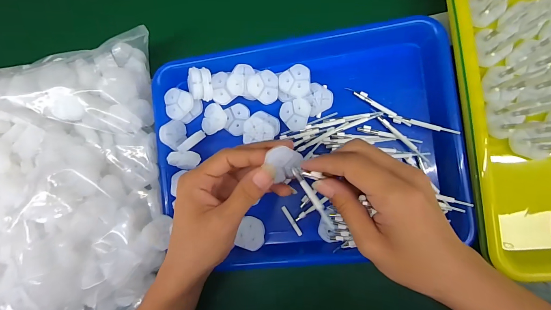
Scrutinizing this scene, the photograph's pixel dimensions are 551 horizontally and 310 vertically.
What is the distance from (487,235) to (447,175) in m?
0.066

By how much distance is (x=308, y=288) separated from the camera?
32.7 cm

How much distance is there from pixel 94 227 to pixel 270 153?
8.33 inches

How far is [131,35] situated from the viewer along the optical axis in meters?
0.324

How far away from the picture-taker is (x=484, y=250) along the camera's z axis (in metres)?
0.267

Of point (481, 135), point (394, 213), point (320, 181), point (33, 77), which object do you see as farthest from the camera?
point (33, 77)

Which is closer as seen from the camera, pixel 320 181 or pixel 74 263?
pixel 320 181

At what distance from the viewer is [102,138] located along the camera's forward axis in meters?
0.321

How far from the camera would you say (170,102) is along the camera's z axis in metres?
0.331

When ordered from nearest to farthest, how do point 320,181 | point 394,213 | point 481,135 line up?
1. point 394,213
2. point 320,181
3. point 481,135

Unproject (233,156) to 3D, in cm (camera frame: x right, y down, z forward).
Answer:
(-3.6, 0.1, 23.9)

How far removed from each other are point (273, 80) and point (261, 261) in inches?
8.43

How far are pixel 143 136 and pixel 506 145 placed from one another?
1.268ft

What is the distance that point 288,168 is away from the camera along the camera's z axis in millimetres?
240

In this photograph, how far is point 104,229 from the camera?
29.2cm

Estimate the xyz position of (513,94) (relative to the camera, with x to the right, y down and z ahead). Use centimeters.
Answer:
(23.5, -6.0, 27.4)

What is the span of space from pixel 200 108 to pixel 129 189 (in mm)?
123

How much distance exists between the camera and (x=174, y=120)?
1.099 ft

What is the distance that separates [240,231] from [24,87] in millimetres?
283

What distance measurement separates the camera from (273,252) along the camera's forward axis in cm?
33.4

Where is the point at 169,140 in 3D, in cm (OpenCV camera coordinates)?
(-12.5, -1.7, 32.6)

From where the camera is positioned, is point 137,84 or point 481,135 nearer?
point 481,135

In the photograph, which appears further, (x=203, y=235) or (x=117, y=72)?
(x=117, y=72)
